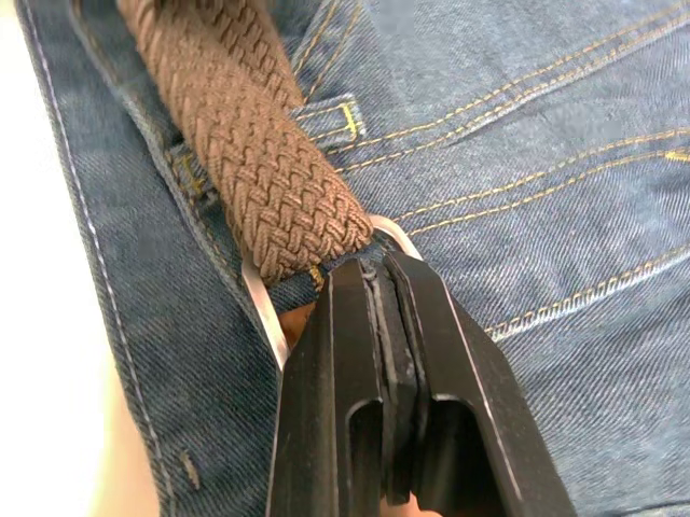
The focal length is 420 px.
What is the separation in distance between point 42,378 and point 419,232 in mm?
99

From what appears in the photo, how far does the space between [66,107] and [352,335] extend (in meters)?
0.12

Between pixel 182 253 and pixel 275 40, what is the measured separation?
0.07 m

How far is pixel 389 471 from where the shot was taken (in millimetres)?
62

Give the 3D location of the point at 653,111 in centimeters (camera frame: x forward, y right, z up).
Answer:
(15.7, 11.4, 5.4)

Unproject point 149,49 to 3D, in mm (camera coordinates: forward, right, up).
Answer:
(108, -51, 53)

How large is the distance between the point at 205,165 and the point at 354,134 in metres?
0.05

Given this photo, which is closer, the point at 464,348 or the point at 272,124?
the point at 464,348

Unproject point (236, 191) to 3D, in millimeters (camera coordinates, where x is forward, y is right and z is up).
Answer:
(96, -25, 15)

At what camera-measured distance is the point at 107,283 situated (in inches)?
4.17

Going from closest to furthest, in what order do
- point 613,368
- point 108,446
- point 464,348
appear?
point 464,348, point 108,446, point 613,368

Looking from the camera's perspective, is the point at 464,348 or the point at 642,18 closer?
the point at 464,348

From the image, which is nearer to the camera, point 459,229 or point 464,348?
point 464,348

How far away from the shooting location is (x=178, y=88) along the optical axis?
104 millimetres

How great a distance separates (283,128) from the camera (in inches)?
4.11

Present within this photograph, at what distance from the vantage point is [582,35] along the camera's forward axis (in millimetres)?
167

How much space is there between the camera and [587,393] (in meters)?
0.11

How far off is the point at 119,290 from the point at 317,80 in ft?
0.27

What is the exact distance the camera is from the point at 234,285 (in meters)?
0.10

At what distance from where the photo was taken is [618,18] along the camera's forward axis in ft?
0.57

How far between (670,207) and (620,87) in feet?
0.17

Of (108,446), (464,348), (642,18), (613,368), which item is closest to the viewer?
(464,348)

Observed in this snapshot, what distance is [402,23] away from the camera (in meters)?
0.15
